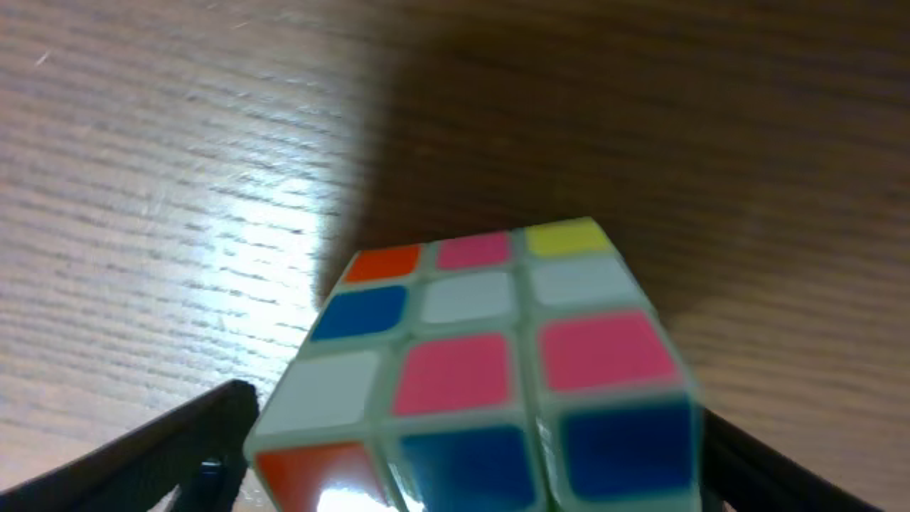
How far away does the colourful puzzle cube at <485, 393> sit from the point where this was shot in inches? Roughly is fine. ~2 in
